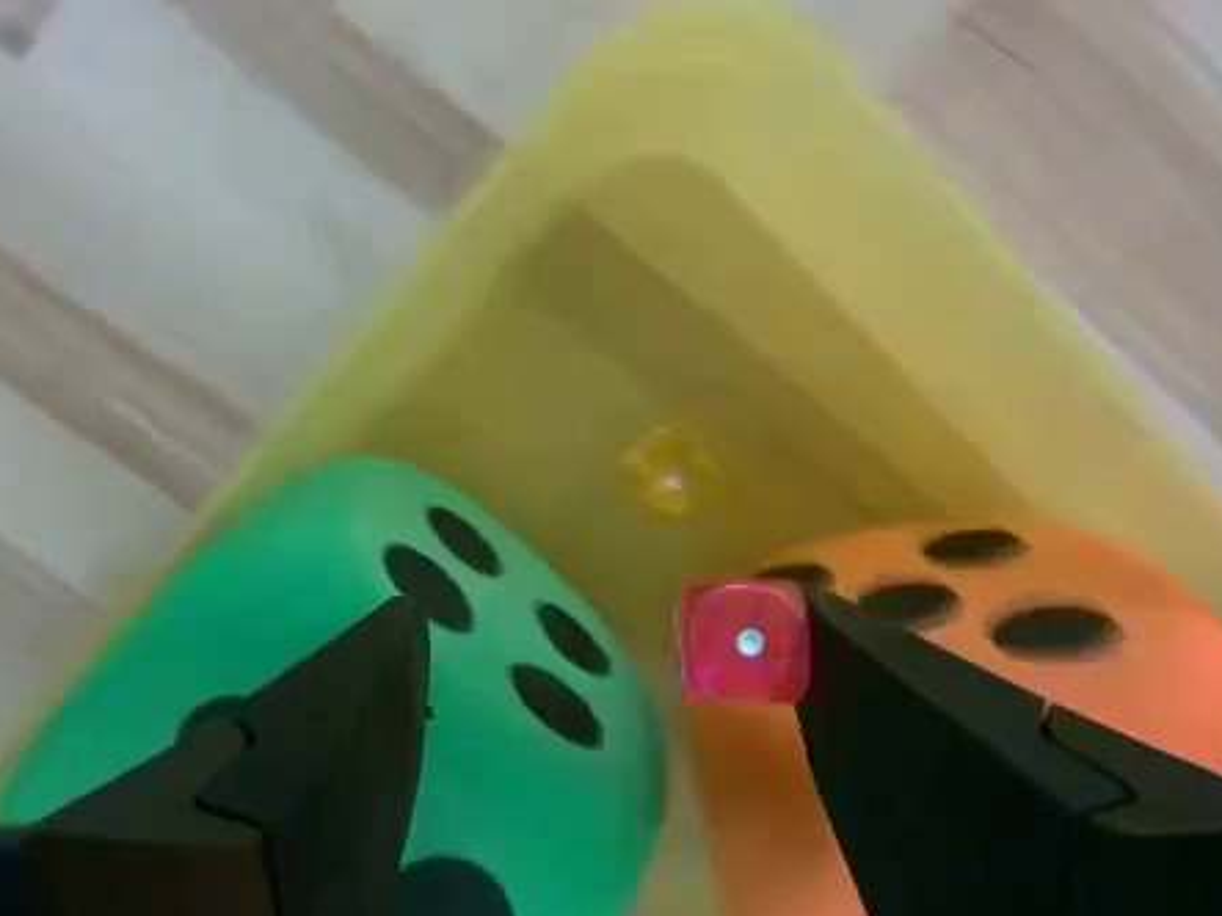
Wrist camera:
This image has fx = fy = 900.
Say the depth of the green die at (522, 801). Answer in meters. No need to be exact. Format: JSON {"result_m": 0.12}
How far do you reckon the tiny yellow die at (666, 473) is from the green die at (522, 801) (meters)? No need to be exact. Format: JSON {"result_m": 0.08}
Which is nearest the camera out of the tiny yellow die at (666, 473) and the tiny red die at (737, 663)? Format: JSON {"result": "tiny red die"}
